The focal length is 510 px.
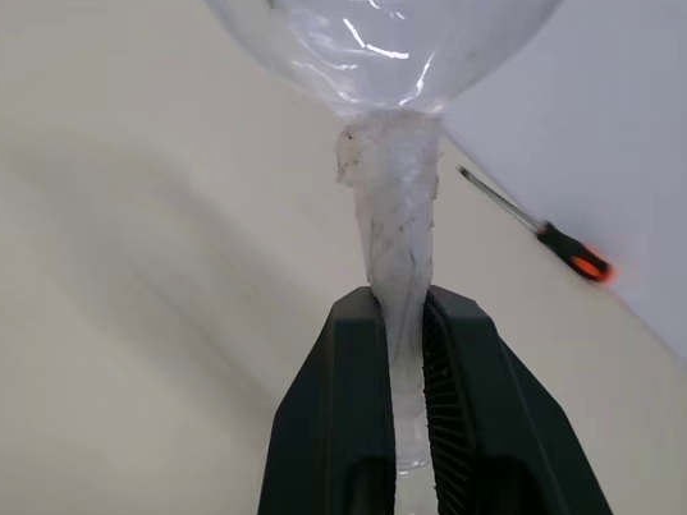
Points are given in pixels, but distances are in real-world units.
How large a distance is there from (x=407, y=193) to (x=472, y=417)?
37 mm

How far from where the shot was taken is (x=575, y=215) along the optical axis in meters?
0.440

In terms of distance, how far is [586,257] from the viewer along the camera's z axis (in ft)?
1.412

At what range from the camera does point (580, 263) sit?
0.433 metres

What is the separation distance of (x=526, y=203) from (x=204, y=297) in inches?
13.75

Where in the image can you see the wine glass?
[385,24]

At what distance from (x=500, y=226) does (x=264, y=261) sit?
0.895 ft

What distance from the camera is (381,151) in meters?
0.085

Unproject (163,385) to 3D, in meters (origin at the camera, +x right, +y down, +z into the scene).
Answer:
(-0.059, 0.042, 0.166)

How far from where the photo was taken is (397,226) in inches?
3.32

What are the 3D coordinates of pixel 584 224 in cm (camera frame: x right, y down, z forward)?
(21.1, -2.9, 44.0)

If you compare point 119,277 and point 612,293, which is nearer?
point 119,277

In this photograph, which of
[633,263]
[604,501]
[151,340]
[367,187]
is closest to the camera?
[604,501]

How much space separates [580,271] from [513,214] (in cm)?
7.7

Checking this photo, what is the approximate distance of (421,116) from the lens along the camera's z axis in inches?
3.44

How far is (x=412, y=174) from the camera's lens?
0.274ft

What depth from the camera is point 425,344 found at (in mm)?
89
